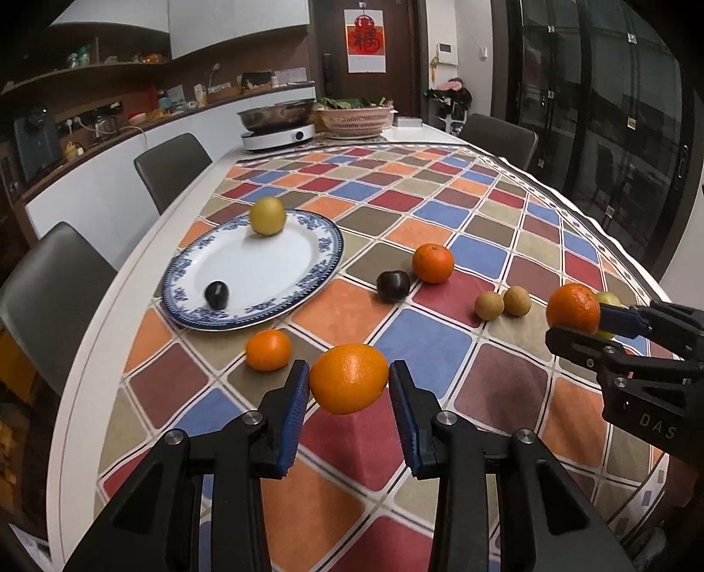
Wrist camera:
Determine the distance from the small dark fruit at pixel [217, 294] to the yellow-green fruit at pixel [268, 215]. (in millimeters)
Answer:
Roughly 124 millimeters in a straight line.
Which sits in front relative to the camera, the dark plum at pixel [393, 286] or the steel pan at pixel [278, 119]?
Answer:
The nearer one is the dark plum.
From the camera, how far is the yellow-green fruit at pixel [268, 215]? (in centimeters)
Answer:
About 30.5 centimeters from the camera.
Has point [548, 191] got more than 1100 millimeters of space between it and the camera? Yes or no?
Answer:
No.
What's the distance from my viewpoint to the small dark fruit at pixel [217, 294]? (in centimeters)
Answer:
23.0 centimeters from the camera.
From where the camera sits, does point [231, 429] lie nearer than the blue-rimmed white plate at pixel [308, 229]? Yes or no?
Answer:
Yes.
